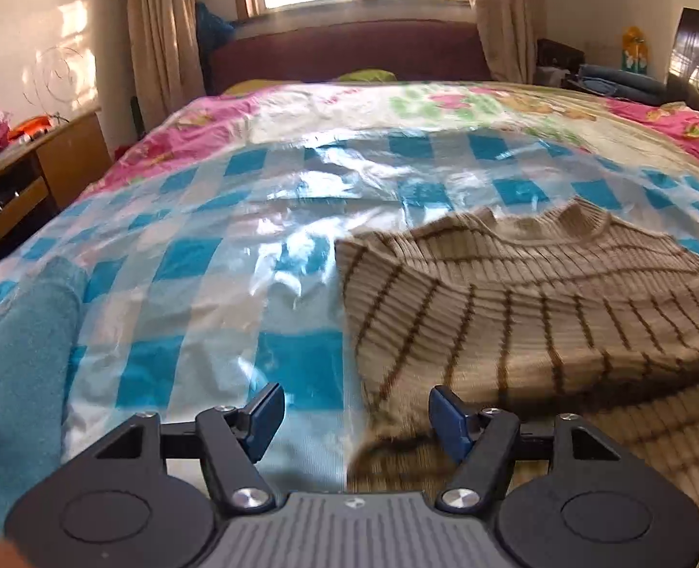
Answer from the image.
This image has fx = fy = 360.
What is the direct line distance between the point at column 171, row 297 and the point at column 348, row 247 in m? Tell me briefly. Just about 0.145 meters.
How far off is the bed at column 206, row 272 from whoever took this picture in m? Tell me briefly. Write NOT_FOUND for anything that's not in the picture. It's roughly 0.278 meters from the lens.
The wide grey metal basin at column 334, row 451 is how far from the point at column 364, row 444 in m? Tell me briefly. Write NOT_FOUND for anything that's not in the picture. NOT_FOUND
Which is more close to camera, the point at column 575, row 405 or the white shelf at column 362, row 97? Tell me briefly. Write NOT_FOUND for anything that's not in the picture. NOT_FOUND
